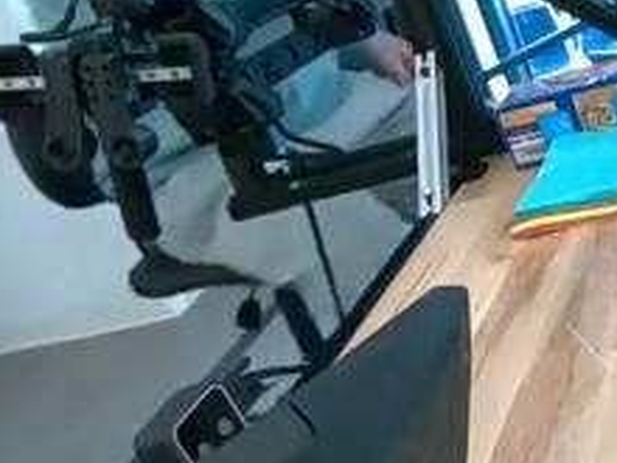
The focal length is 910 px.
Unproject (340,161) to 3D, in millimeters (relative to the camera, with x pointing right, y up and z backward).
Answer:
(36, 73, -954)

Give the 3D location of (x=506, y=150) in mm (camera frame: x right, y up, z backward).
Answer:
(180, 74, -815)

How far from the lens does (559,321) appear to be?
1.621 ft

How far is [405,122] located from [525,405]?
0.507 m

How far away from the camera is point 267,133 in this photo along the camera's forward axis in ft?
3.213

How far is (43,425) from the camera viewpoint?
2841 millimetres

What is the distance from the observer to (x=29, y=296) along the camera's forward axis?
11.110ft

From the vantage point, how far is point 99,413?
8.940 feet

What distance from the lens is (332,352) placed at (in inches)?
23.82

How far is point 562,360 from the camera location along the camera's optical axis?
45.9 centimetres

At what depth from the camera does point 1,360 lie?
3563mm

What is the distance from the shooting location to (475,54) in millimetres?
814

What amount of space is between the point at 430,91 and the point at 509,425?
0.420 m

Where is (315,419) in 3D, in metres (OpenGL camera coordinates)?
(0.001, -0.015, -0.074)
